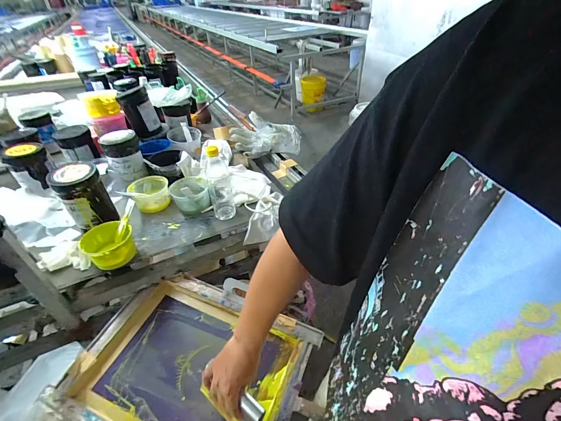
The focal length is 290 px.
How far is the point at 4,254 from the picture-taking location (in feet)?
1.736

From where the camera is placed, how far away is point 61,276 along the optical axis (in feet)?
2.293

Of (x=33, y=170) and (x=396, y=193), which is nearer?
(x=396, y=193)

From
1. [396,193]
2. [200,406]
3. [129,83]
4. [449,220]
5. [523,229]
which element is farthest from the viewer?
[129,83]

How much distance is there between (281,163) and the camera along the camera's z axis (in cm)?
101.7

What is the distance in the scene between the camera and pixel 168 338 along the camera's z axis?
27.88 inches

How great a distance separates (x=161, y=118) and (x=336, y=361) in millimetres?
1141

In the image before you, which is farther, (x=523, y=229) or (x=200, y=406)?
(x=200, y=406)

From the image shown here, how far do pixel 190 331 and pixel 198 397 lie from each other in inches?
5.84

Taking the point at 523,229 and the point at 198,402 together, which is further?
the point at 198,402

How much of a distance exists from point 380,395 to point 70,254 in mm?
780

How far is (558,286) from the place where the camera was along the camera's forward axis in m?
0.144

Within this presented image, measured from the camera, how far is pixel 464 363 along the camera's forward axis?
185mm

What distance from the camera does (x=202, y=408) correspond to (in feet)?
1.993

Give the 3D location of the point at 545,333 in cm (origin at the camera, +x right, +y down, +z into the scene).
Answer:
(13.8, 6.4, 15.0)

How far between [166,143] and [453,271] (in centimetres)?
115.6

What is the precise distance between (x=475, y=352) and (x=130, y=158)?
1.014m

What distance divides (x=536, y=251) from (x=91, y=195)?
871 millimetres

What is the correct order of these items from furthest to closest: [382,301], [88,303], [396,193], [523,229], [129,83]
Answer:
[129,83] > [88,303] > [382,301] > [396,193] > [523,229]

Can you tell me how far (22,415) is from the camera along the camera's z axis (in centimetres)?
95.5

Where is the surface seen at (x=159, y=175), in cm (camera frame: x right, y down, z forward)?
(-39.2, -11.2, 93.2)

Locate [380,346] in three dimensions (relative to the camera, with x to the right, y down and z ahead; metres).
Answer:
(0.090, 0.122, 0.258)

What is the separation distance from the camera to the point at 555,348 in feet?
0.486
